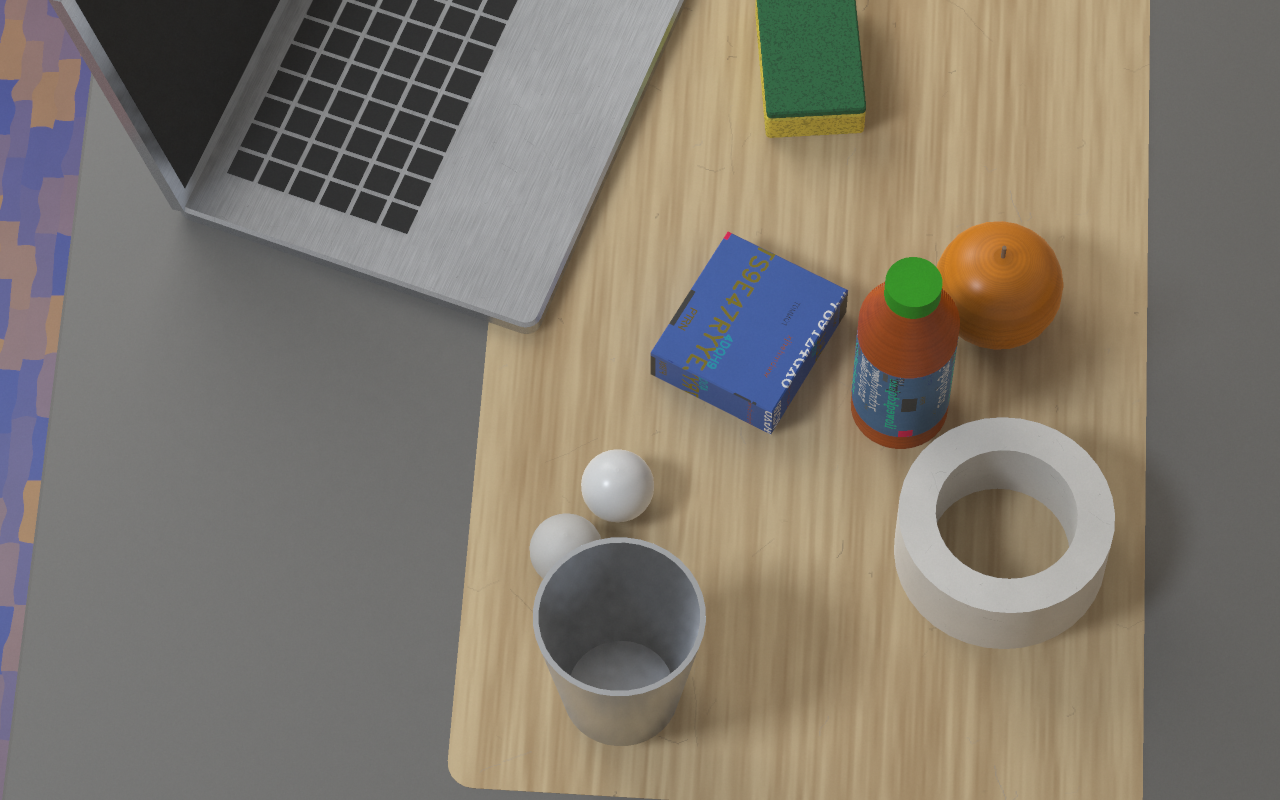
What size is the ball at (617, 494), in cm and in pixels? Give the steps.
Actual size ~ 3.9 cm
Edges: (617, 449), (617, 521)
Size in pixels = 521 - 449 = 72 px
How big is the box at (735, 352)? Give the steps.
Actual size ~ 9.3 cm
Edges: (705, 401), (791, 262)
Size in pixels = sqrt((791 - 705)**2 + (401 - 262)**2) = 163 px
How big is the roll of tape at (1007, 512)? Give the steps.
Actual size ~ 12.4 cm
Edges: (976, 644), (1029, 421)
Size in pixels = sqrt((1029 - 976)**2 + (644 - 421)**2) = 229 px
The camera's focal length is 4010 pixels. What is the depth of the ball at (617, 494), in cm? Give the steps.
Distance = focal length * actual size / size in pixels = 4010 * 3.9 / 72 = 217.2 cm
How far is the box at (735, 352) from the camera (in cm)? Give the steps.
Distance = focal length * actual size / size in pixels = 4010 * 9.3 / 163 = 228.8 cm
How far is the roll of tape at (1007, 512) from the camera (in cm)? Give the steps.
Distance = focal length * actual size / size in pixels = 4010 * 12.4 / 229 = 217.1 cm
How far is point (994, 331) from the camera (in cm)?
219.9
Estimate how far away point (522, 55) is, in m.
2.32
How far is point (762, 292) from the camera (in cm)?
222.7
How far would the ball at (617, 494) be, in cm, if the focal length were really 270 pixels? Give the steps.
Distance = focal length * actual size / size in pixels = 270 * 3.9 / 72 = 14.6 cm
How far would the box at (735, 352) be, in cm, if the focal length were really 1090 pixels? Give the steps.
Distance = focal length * actual size / size in pixels = 1090 * 9.3 / 163 = 62.2 cm
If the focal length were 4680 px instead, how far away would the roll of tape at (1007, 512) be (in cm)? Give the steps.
Distance = focal length * actual size / size in pixels = 4680 * 12.4 / 229 = 253.4 cm
